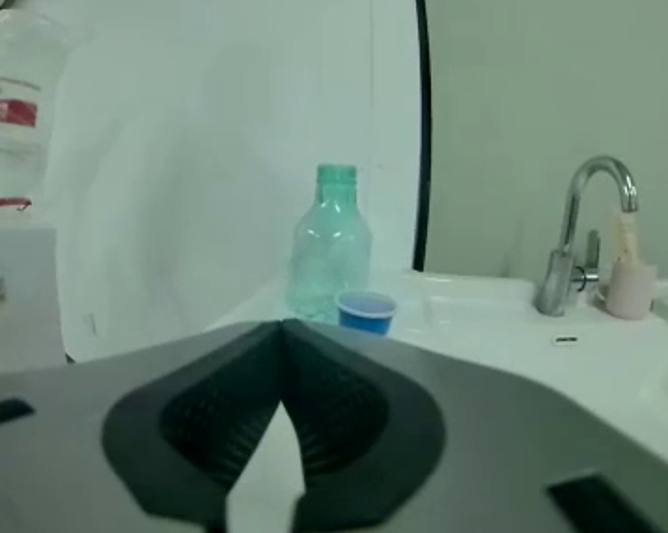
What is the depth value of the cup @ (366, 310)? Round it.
34 centimeters
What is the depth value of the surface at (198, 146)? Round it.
60 centimeters
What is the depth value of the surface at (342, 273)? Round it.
43 centimeters
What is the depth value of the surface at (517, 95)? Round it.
53 centimeters
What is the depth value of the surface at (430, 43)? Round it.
53 centimeters
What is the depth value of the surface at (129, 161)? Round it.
66 centimeters
